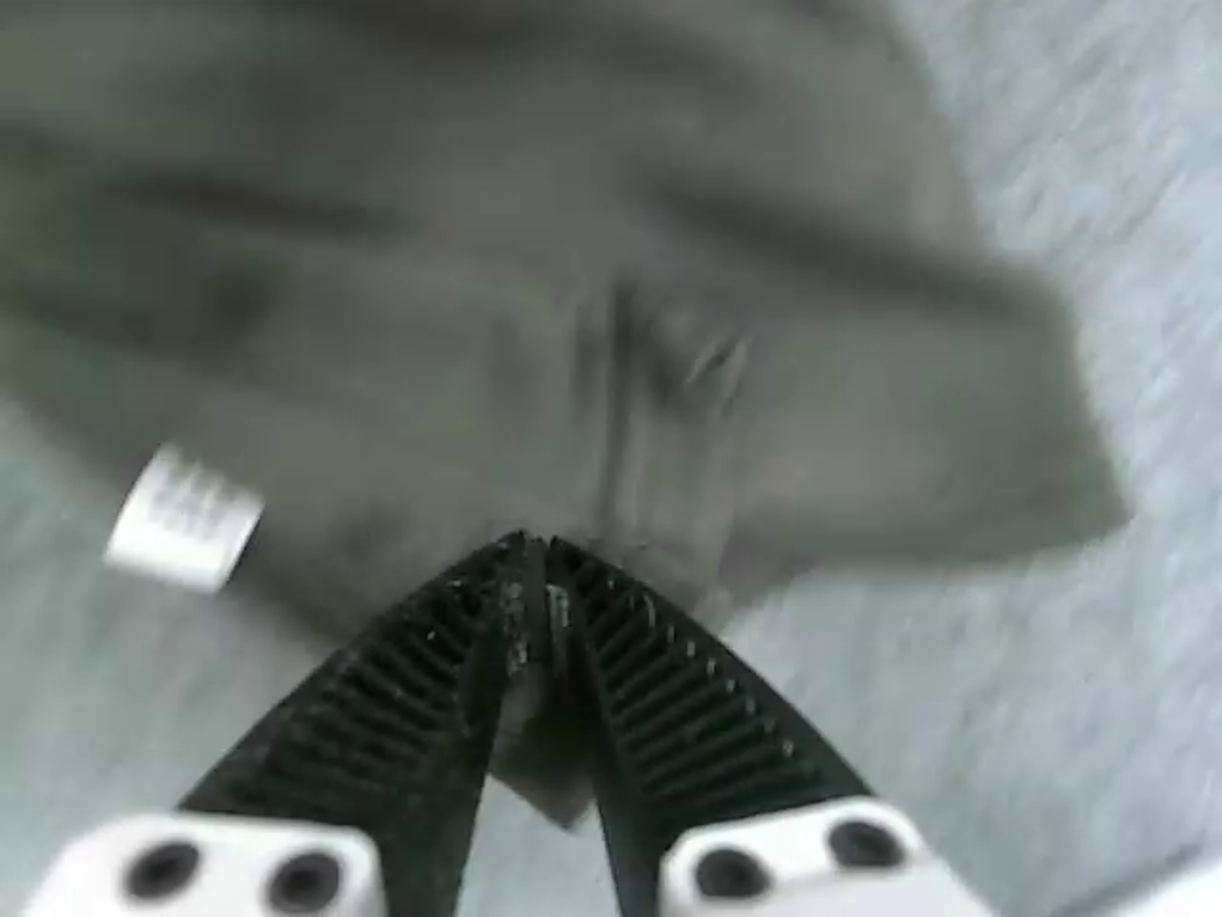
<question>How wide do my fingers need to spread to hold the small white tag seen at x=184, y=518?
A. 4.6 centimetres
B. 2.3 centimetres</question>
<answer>B. 2.3 centimetres</answer>
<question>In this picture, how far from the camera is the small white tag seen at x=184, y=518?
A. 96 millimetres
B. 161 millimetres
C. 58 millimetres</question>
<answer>B. 161 millimetres</answer>
